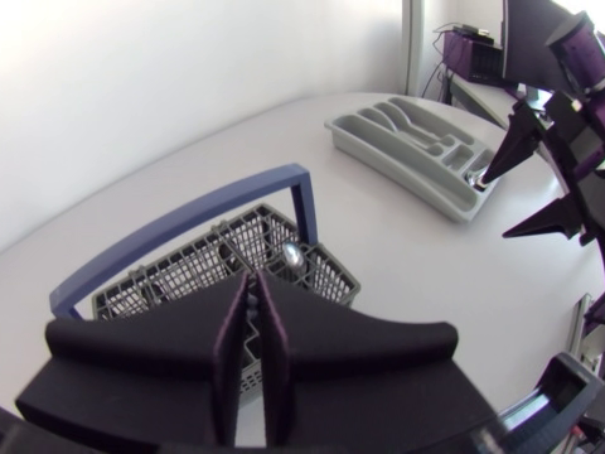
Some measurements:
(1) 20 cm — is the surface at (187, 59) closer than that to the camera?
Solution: no
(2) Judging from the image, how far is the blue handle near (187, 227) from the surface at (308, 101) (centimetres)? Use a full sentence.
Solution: The actual distance between the blue handle near (187, 227) and the surface at (308, 101) is close to 74.3 cm.
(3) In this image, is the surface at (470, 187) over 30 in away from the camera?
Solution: no
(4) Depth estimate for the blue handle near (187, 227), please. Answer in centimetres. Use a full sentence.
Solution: The blue handle near (187, 227) is at a depth of 16.5 cm.
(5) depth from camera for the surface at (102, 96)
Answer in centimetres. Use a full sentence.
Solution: Relative to the camera, the surface at (102, 96) sits at a depth of 44.2 cm.
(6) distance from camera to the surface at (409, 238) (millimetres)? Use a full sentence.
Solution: The camera is separated from the surface at (409, 238) by 432 mm.
